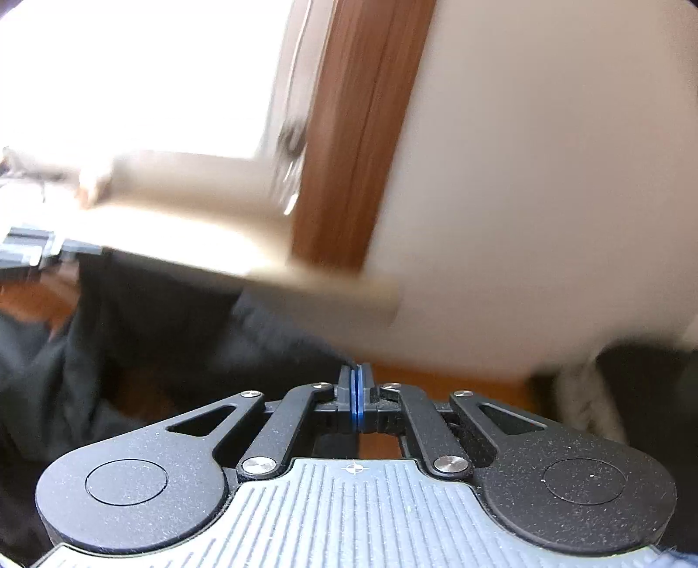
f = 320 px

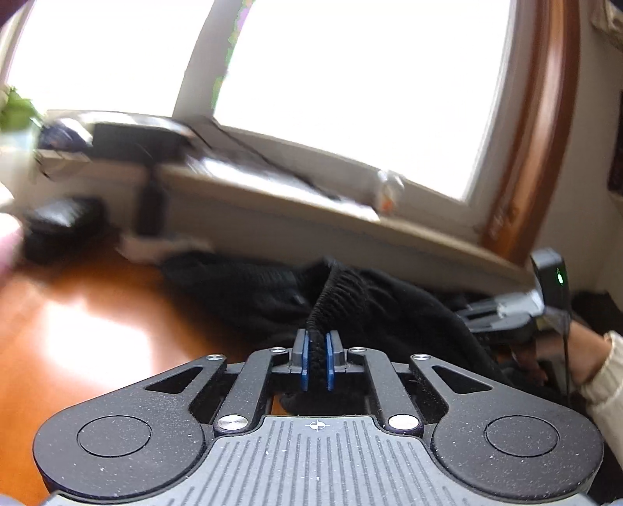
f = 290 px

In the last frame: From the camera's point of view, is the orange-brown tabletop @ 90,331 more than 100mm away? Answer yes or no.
yes
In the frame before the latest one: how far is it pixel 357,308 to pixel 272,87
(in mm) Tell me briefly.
Pixel 357,308 and pixel 272,87 sit about 283mm from each other.
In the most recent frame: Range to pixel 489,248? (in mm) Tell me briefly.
The range from the camera to pixel 489,248 is 605mm.
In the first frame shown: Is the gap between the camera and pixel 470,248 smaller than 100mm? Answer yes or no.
no
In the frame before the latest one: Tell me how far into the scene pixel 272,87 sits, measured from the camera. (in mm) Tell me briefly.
Pixel 272,87 lies at roughly 330mm from the camera.
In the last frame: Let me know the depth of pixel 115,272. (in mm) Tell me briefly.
The scene depth at pixel 115,272 is 288mm.
